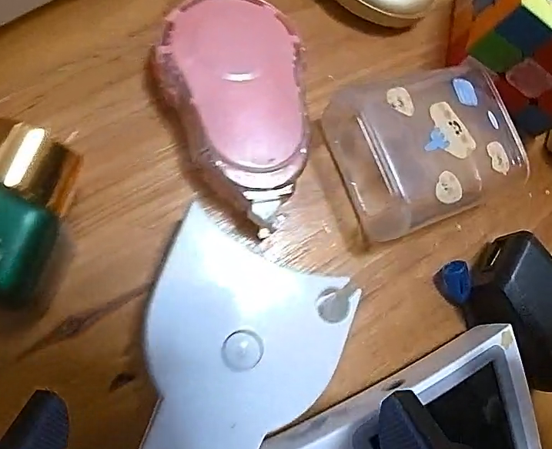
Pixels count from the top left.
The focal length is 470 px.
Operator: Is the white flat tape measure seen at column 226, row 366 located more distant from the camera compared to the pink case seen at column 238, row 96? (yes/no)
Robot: No
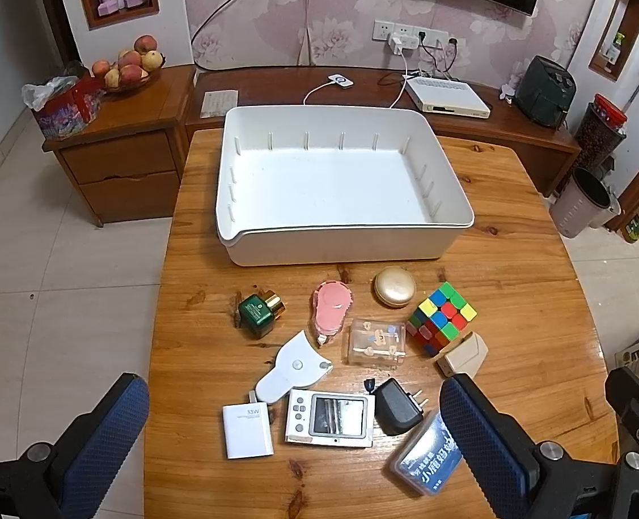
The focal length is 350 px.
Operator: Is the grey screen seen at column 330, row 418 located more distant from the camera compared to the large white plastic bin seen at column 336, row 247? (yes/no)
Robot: No
